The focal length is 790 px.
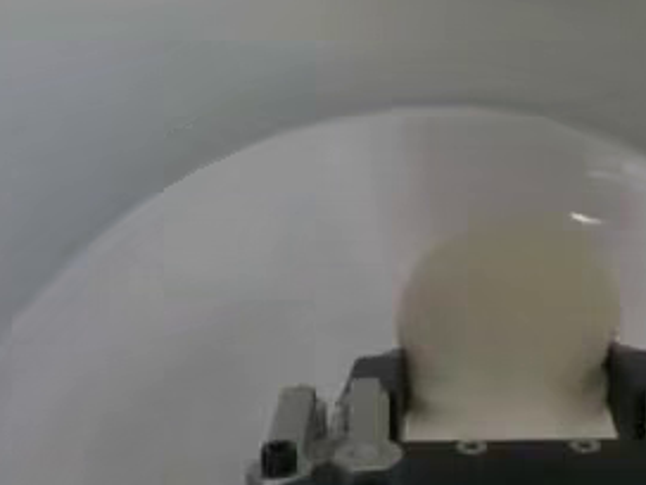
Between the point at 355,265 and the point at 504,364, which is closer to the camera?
the point at 504,364

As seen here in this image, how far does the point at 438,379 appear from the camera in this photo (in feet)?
0.684

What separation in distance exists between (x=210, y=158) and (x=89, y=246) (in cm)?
4.8

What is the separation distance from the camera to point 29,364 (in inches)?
9.39

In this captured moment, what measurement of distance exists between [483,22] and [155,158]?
11.7 centimetres

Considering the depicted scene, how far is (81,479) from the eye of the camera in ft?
0.823

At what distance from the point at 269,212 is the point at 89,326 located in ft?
0.194

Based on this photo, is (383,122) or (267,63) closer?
(383,122)

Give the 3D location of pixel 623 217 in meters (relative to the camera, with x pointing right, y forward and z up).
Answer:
(0.099, 0.247, 0.008)

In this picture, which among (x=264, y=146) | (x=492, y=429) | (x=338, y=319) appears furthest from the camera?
(x=338, y=319)

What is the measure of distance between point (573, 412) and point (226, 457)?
111mm

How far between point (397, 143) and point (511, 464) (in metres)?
0.113

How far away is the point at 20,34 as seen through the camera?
25.7 cm

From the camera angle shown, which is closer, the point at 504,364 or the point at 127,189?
the point at 504,364

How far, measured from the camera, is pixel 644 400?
0.184 metres

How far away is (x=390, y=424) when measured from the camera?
18.7 cm

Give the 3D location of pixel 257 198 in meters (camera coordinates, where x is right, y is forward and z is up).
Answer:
(-0.018, 0.237, 0.013)

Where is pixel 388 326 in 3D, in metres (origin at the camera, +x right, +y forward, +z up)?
(0.022, 0.257, -0.027)

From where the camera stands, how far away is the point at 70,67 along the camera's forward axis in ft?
0.847

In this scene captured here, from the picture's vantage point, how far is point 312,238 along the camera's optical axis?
24.7cm

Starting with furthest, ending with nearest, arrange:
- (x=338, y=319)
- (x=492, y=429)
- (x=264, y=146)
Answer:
(x=338, y=319), (x=264, y=146), (x=492, y=429)

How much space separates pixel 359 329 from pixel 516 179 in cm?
7.0

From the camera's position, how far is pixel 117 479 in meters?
0.253
